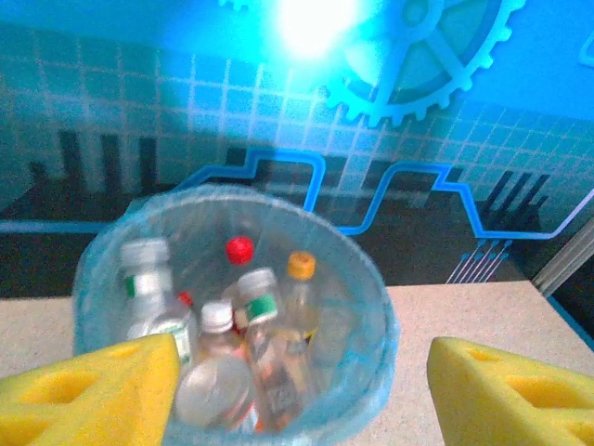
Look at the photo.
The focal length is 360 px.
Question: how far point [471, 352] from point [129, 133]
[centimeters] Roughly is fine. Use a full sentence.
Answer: From point [471, 352] to point [129, 133] it is 45 centimetres.

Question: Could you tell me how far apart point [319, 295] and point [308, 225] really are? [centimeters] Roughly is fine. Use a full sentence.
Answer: Point [319, 295] and point [308, 225] are 8 centimetres apart.

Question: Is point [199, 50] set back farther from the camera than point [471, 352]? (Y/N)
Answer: Y

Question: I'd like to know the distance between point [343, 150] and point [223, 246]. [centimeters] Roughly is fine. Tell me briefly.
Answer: Straight-line distance, point [343, 150] to point [223, 246]: 22 centimetres.

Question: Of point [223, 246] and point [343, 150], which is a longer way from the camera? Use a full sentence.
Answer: Between point [223, 246] and point [343, 150], the greater distance from the camera belongs to point [343, 150].

